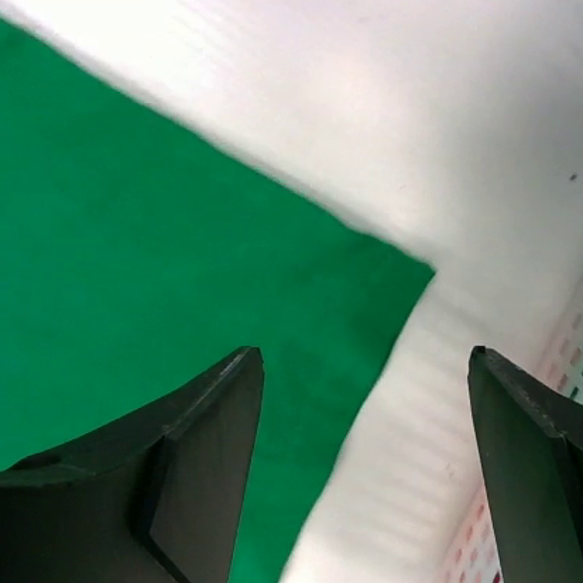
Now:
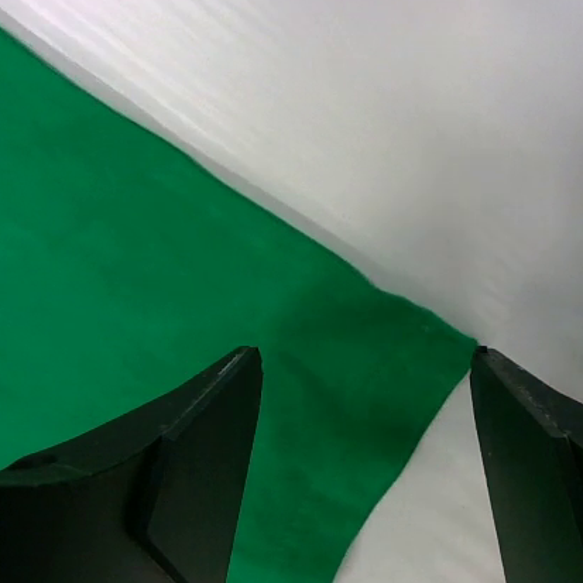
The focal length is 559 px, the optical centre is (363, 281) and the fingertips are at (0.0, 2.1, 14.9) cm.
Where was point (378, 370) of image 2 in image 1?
[356, 292]
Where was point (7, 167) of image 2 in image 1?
[51, 151]
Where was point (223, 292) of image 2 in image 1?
[233, 240]
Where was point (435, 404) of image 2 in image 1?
[402, 317]
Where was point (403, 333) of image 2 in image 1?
[372, 262]
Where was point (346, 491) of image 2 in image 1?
[338, 396]
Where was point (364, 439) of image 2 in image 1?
[350, 351]
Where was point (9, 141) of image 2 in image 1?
[51, 130]
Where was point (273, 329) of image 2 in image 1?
[273, 266]
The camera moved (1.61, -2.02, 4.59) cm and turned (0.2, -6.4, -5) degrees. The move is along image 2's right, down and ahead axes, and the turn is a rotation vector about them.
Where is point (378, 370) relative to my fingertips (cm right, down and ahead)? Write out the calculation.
Same point in image 1: (356, 292)
Lens distortion: small
Corrected for the turn = (356, 292) rotated by (-0.2, 6.4, 5) degrees = (418, 296)
Shift in y = 296 - 370 = -74 px
Pixels from centre = 296 - 281 = 15 px
Depth = (focal length * move down - pixels from centre * move ahead) / shift = (559 * (-2.02) - 15 * 4.59) / (-74) = (-1129.18 - 68.85) / (-74) = -1198.03 / (-74) = 16.2 cm
Right of the camera = (x - centre x) * depth / focal length = (378 - 363) * 16.2 / 559 = 0.4 cm
Down from the camera = (y - centre y) * depth / focal length = (370 - 281) * 16.2 / 559 = 2.6 cm
Offset = (right, down, depth) - fingertips = (0.4, 2.6, 16.2) - (0.0, 2.1, 14.9) = (0.4, 0.5, 1.3) cm
If I closed now, would that point be between the fingertips? maybe
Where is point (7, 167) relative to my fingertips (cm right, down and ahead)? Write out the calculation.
Same point in image 1: (51, 151)
Lens distortion: small
Corrected for the turn = (51, 151) rotated by (-0.2, 6.4, 5) degrees = (140, 137)
Shift in x = 140 - 7 = 133 px
Pixels from centre = 140 - 363 = -223 px
Depth = (focal length * move right - pixels from centre * move ahead) / shift = (559 * 1.61 - (-223) * 4.59) / 133 = (899.99 - (-1023.57)) / 133 = 1923.56 / 133 = 14.5 cm
Right of the camera = (x - centre x) * depth / focal length = (7 - 363) * 14.5 / 559 = -9.2 cm
Down from the camera = (y - centre y) * depth / focal length = (167 - 281) * 14.5 / 559 = -3.0 cm
Offset = (right, down, depth) - fingertips = (-9.2, -3.0, 14.5) - (0.0, 2.1, 14.9) = (-9.2, -5.1, -0.4) cm
If I closed now, would that point be between the fingertips? no
